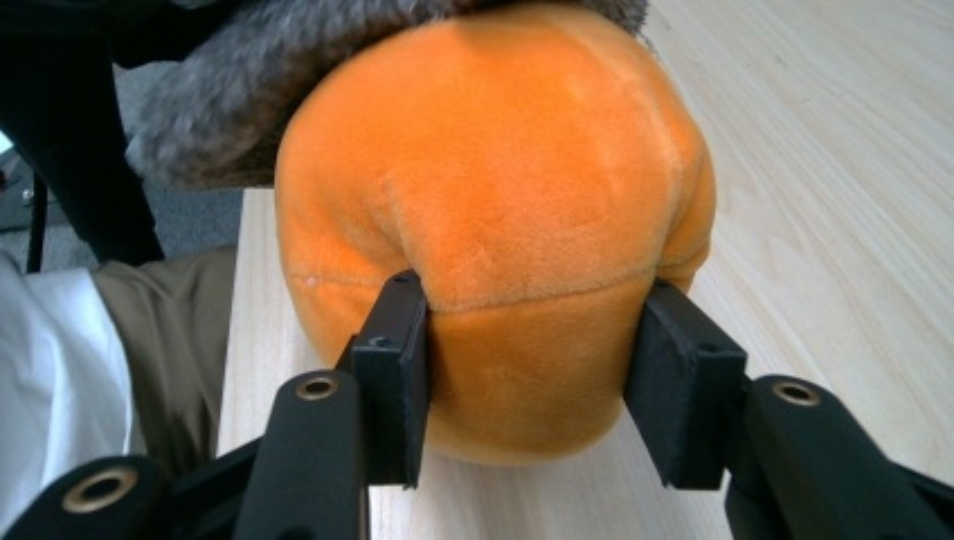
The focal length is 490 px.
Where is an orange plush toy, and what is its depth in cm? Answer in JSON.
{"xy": [496, 165], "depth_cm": 9.6}
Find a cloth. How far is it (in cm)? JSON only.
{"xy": [68, 419], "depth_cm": 23.6}
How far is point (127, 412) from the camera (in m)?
0.255
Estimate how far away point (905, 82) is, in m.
0.316
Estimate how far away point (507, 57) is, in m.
0.087
